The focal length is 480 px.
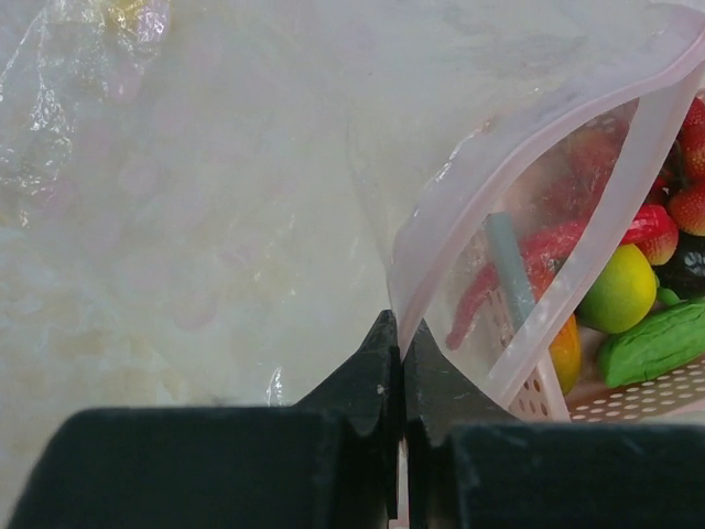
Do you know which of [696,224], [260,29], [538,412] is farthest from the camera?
[260,29]

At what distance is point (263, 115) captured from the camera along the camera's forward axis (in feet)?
1.15

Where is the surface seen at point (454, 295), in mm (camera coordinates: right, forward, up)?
(66, 304, -20)

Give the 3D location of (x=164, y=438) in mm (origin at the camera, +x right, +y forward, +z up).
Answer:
(-13, 34, -12)

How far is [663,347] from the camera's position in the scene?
31.2cm

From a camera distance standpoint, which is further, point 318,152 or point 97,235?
point 318,152

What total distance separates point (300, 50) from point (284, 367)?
0.24 metres

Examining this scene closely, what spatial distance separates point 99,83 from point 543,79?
338 millimetres

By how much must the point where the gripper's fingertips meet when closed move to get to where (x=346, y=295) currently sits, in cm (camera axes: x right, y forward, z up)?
(-1.9, 18.4, -0.2)

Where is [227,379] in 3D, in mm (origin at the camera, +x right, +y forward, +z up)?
(-78, 309, -73)

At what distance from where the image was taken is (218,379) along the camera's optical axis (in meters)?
0.31

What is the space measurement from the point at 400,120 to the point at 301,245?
12.6cm

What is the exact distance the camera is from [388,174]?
1.169 ft

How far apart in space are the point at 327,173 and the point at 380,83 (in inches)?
3.52

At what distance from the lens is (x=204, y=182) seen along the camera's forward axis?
0.33 meters

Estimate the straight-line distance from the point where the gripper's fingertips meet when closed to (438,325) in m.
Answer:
0.16

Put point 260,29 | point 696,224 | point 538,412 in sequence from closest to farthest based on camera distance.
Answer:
point 538,412, point 696,224, point 260,29

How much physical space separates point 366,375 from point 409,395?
0.01 meters

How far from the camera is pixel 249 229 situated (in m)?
0.33

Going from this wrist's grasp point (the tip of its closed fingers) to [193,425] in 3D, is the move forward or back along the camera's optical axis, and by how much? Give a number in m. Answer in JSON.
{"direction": "back", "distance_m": 0.114}

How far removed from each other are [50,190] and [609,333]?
392mm

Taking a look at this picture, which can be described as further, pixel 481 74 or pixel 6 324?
pixel 481 74

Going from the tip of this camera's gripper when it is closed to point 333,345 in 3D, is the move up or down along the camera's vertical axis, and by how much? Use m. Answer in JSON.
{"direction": "down", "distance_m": 0.035}

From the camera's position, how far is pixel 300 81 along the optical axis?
0.36 m

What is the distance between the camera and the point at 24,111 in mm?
326

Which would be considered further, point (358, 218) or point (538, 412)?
point (358, 218)

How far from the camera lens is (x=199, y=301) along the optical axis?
31.7 centimetres
